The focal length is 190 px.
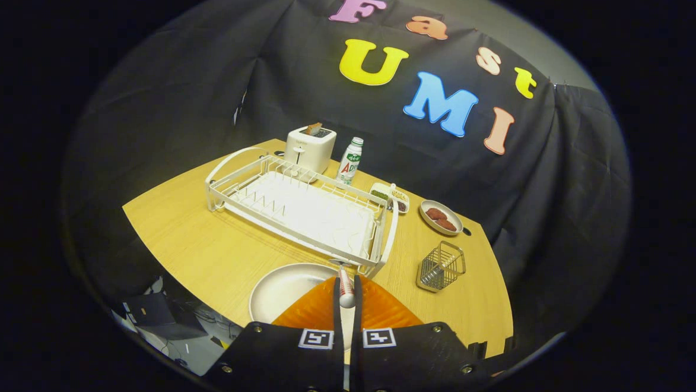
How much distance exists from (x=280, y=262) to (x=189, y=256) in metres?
0.19

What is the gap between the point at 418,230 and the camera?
580mm

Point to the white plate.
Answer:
(282, 288)

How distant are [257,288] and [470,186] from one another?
109.9 centimetres

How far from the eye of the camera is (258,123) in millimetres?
879

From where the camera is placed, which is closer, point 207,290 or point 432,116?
point 207,290

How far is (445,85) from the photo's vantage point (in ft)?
2.43

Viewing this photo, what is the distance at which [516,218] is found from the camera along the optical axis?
80.2 cm

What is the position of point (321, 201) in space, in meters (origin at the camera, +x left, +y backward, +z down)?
(0.072, -0.532, 0.016)

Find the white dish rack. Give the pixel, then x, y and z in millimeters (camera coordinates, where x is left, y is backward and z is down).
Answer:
(298, 209), at (125, -474, 39)

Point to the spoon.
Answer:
(345,284)

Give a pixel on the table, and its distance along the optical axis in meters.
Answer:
[203,243], 0.303 meters

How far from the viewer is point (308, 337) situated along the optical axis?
0.195 ft

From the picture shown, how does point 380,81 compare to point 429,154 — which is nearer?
point 380,81

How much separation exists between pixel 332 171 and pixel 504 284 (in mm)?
794

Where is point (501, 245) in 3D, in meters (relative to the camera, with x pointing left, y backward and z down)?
(-0.900, -0.842, 0.324)

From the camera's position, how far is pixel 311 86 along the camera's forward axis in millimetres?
824

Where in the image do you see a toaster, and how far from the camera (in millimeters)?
(310, 148), 539 millimeters

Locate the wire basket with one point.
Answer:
(440,266)

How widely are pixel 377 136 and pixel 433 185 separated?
41.3 cm

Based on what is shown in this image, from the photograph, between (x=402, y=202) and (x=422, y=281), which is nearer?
(x=422, y=281)

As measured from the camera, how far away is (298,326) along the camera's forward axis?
0.233ft

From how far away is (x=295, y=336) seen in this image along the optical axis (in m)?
0.06
